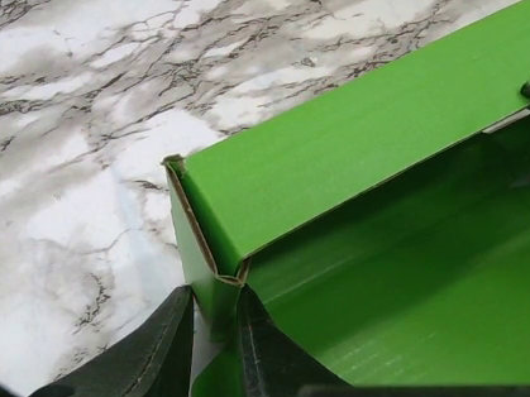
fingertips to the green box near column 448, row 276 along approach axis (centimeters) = 1.5
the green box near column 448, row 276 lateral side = right
